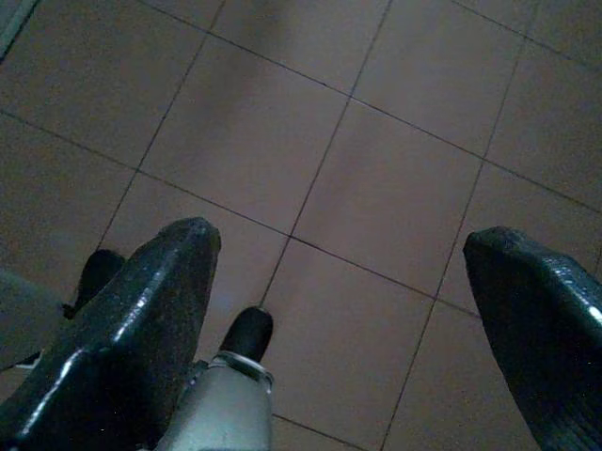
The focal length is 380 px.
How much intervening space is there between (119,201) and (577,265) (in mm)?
687

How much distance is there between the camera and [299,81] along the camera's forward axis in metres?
0.725

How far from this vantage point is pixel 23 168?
0.640m

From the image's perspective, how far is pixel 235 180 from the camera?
679 mm

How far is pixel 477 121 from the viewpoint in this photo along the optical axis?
0.773 meters

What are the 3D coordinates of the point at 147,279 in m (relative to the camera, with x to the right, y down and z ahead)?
(-0.026, 0.010, 0.066)

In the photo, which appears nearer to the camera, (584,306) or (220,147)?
(584,306)

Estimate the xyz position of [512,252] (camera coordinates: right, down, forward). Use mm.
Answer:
(43, 6, 78)

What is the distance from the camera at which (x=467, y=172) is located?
2.480 feet

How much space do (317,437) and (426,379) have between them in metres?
0.222

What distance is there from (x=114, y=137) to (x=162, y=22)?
233 mm

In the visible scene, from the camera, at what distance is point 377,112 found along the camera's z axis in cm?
74.2

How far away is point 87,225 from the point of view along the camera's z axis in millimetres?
644

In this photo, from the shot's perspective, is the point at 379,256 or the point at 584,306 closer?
the point at 584,306

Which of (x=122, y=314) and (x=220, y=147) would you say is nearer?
(x=122, y=314)

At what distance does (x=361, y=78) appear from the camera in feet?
2.441

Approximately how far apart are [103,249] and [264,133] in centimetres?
34.2

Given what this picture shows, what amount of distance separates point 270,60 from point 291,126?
133 millimetres

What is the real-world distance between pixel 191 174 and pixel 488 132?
23.21 inches

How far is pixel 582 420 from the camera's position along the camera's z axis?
6.1cm

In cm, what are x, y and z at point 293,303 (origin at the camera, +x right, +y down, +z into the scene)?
(-1.3, 14.7, 68.0)
